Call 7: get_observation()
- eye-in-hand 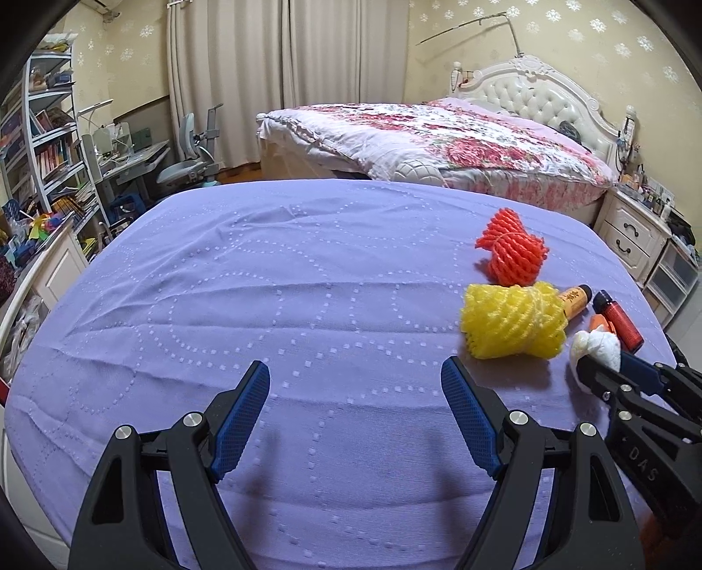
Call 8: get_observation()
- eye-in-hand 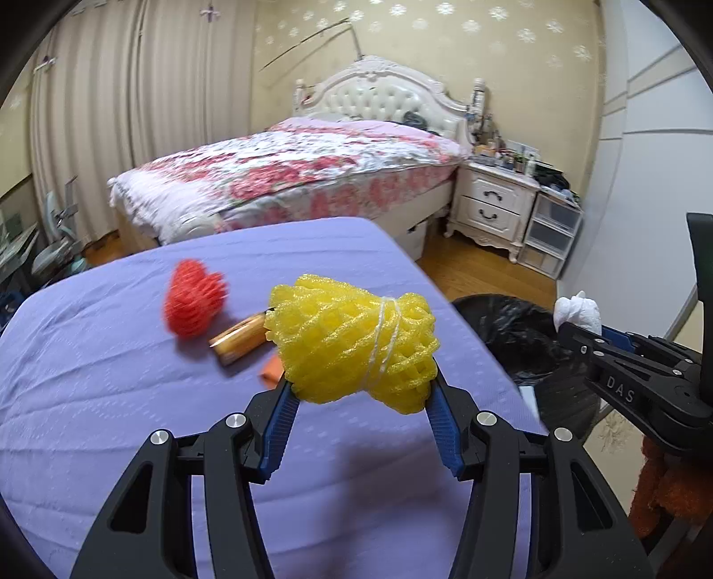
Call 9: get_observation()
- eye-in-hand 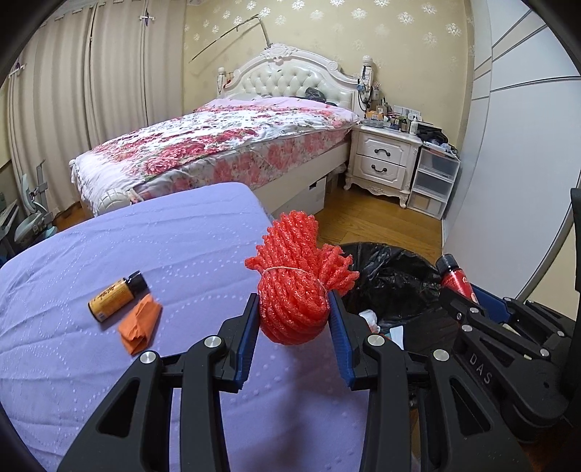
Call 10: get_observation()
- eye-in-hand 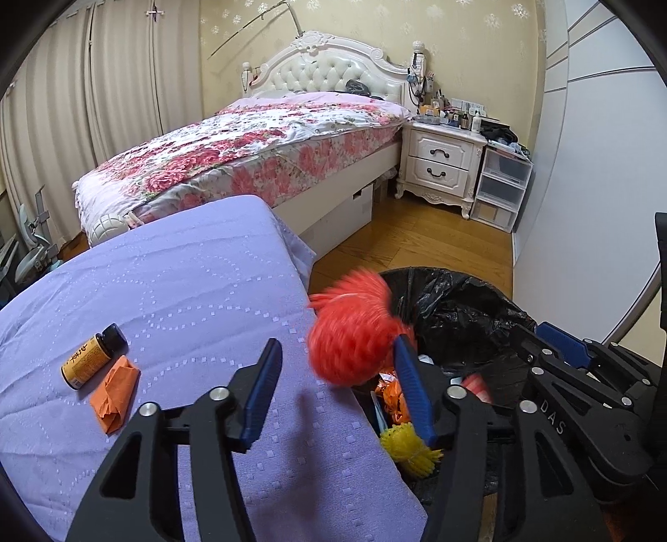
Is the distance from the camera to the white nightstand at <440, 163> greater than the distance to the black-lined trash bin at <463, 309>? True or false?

true

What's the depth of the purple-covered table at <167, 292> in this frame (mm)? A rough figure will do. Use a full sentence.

The image puts the purple-covered table at <167, 292> at a depth of 192 mm.

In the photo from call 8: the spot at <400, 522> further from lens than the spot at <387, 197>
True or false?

false

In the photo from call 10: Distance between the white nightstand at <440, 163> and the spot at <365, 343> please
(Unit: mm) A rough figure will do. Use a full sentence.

distance from the white nightstand at <440, 163> to the spot at <365, 343> is roughly 1620 mm

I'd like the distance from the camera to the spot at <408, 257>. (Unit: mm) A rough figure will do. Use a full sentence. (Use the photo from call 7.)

The camera is separated from the spot at <408, 257> by 236 mm.

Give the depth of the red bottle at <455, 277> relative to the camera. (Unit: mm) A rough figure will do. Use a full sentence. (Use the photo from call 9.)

The red bottle at <455, 277> lies at roughly 147 mm from the camera.

